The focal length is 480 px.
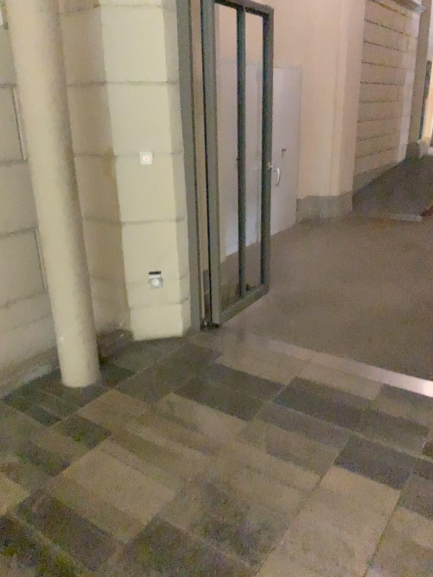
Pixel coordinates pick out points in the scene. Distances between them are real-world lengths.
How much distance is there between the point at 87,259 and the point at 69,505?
5.54ft

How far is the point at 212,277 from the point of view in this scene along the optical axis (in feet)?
11.8

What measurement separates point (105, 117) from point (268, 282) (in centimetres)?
211

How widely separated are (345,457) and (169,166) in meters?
1.91

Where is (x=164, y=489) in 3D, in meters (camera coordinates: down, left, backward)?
(0.84, 0.22, -2.01)

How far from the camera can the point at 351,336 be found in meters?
3.31

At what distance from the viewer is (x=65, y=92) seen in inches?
95.4

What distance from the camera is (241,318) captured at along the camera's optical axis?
12.0 ft

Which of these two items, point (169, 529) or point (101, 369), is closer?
point (169, 529)

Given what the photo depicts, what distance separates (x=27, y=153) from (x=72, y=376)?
123 cm

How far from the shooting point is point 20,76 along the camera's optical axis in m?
2.26

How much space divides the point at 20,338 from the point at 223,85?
288cm

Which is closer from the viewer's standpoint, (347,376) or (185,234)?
(347,376)

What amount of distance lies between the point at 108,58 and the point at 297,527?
8.22ft

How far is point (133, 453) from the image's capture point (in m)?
2.22

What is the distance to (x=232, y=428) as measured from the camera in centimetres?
238

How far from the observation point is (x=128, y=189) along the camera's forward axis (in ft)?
9.61

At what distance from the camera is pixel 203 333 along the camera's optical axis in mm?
3402

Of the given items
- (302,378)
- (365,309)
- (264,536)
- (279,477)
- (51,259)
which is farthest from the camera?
(365,309)

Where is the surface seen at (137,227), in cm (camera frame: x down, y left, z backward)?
(-37, 50, -302)

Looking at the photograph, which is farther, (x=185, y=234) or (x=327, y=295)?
(x=327, y=295)

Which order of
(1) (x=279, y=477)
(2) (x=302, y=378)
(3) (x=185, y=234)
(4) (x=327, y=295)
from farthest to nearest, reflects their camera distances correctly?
1. (4) (x=327, y=295)
2. (3) (x=185, y=234)
3. (2) (x=302, y=378)
4. (1) (x=279, y=477)

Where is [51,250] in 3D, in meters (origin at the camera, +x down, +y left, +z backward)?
(-0.19, 0.85, -2.50)
